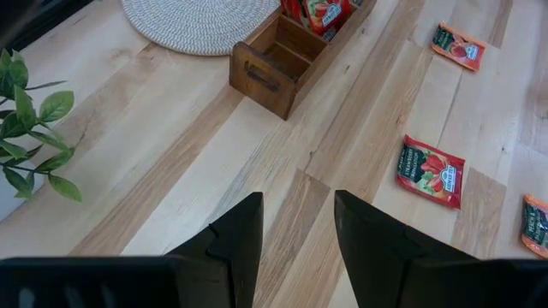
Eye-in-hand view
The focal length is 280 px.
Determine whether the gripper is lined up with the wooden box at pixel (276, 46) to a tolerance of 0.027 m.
no
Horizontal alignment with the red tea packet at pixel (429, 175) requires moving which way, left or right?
right
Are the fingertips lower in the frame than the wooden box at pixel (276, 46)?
yes
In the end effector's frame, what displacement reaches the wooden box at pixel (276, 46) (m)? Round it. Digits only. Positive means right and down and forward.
[-0.01, -0.07, 0.26]
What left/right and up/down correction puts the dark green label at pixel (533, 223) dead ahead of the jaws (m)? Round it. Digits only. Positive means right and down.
[0.27, 0.12]
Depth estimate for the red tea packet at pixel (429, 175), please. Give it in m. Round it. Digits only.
0.30
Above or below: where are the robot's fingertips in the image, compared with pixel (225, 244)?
above
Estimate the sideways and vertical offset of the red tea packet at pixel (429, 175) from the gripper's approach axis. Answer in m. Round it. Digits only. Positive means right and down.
[0.16, 0.07]
